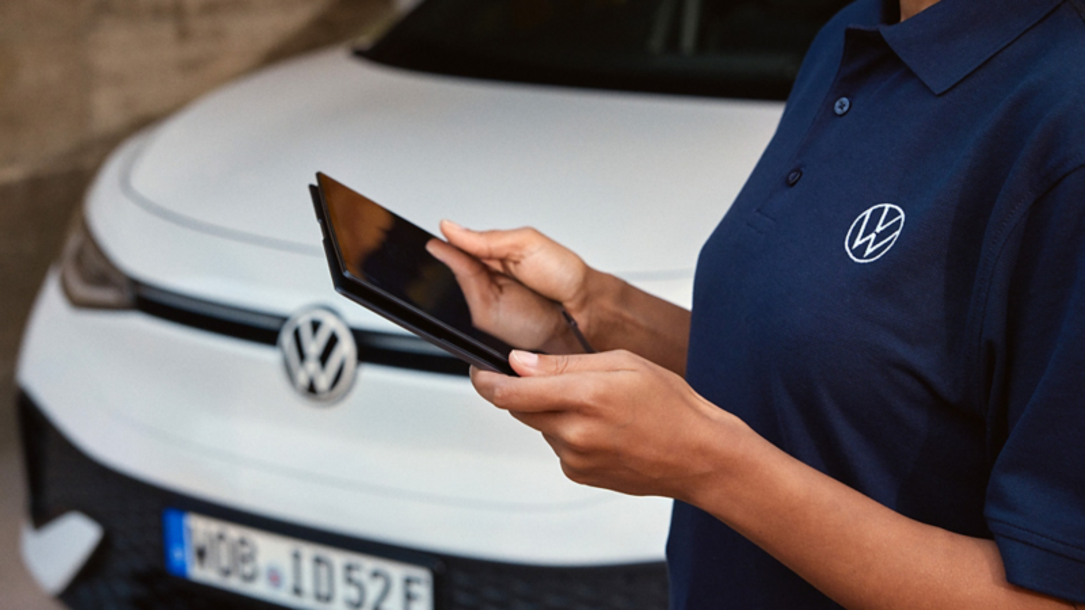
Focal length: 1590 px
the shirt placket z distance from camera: 1086 mm
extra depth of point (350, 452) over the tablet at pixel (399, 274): 498 mm
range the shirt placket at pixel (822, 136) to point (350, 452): 714 mm
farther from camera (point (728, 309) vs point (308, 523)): point (308, 523)
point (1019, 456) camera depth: 954 mm
